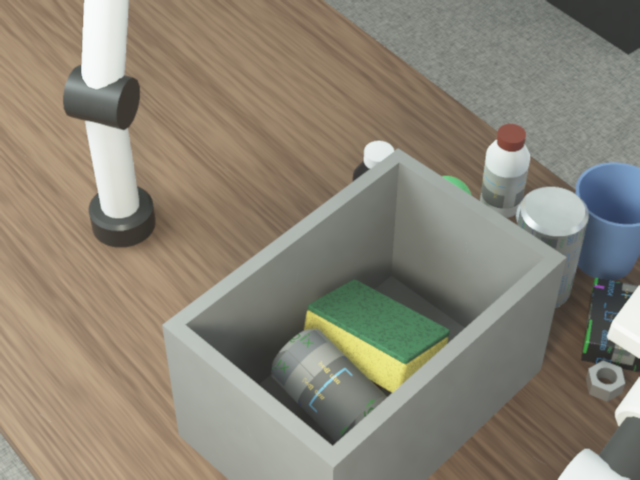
Looking at the bottle at pixel [506, 171] and the jar at pixel [325, 383], the camera sits closer to the jar.
Looking at the spot at pixel [381, 75] and the sponge at pixel [376, 333], the camera sits closer to the sponge at pixel [376, 333].
Looking at the spot at pixel [8, 85] and the nut at pixel [602, 388], the camera sits closer to the nut at pixel [602, 388].
Looking at the spot at pixel [558, 301] and the spot at pixel [172, 359], the camera sits closer to the spot at pixel [172, 359].
Looking at the spot at pixel [508, 207] and the spot at pixel [231, 398], the camera sits closer to the spot at pixel [231, 398].
